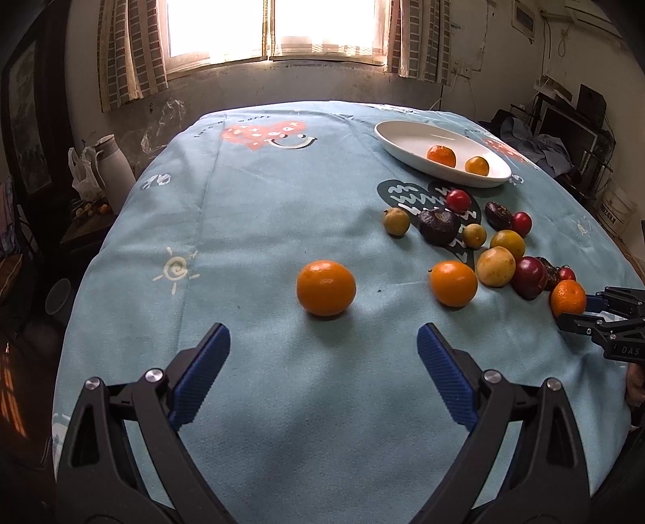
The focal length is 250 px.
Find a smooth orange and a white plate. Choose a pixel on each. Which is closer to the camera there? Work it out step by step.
Smooth orange: at (325, 286), depth ≈ 15.4 cm
White plate: at (406, 140), depth ≈ 42.0 cm
Comparison: 15.4 < 42.0
Closer to the camera: smooth orange
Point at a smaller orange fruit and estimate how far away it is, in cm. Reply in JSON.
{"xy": [453, 281], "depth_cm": 16.2}
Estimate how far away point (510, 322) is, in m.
0.161
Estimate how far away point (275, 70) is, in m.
0.868
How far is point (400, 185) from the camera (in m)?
0.295
